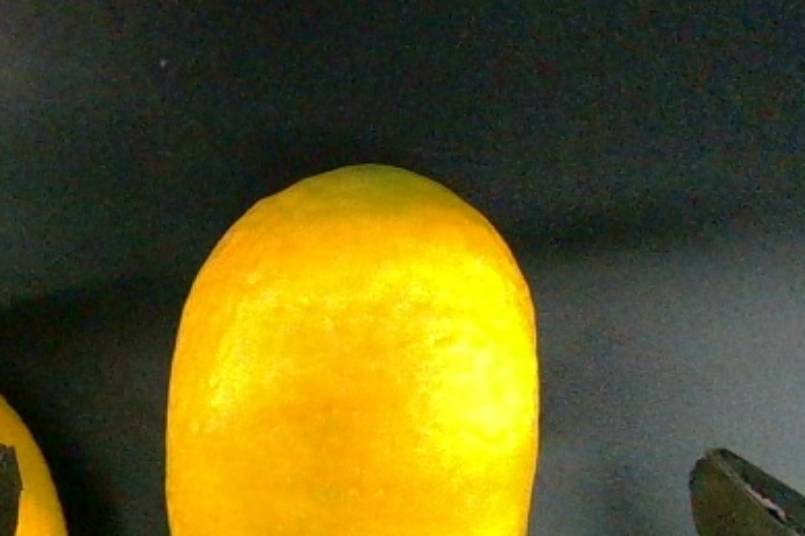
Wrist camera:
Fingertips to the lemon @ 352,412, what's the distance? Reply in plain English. The gap is 0.3 inches.
